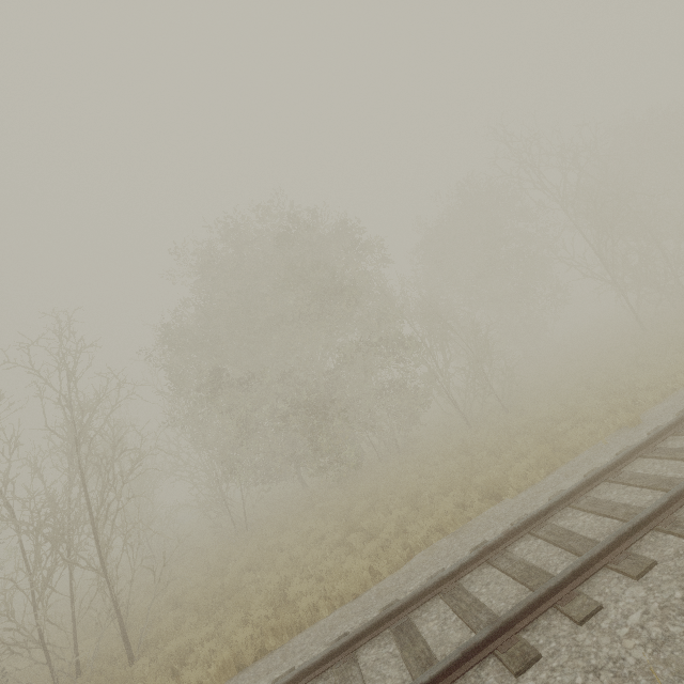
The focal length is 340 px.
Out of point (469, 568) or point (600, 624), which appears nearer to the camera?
point (600, 624)

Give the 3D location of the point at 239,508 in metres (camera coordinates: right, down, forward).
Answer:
(-7.09, 11.54, 23.75)

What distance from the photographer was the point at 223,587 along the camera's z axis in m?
11.8

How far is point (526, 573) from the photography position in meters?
5.22

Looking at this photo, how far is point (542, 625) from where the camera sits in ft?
14.2

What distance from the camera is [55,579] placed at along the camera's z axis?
1289 inches

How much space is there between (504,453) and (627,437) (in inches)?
152

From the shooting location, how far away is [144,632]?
36.1ft

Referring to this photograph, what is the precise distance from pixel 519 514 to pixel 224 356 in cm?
1575

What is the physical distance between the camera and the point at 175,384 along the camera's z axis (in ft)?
57.8

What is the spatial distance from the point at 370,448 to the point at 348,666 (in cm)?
1835

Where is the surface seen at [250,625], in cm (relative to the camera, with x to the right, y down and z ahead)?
(-196, 610, 735)

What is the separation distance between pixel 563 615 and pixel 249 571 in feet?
36.5

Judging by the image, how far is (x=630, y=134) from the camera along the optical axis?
3041 centimetres

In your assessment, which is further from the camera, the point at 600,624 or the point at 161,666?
the point at 161,666

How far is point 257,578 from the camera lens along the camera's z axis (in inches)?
446

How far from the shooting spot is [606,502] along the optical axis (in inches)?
235

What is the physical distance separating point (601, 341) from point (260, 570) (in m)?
23.5

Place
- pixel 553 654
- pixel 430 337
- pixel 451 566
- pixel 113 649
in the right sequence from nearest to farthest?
pixel 553 654, pixel 451 566, pixel 113 649, pixel 430 337

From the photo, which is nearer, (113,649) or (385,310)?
(113,649)

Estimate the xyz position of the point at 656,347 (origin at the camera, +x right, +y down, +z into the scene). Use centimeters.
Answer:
(1462, 27, 1588)

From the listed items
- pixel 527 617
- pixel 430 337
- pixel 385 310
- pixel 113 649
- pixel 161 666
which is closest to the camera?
pixel 527 617
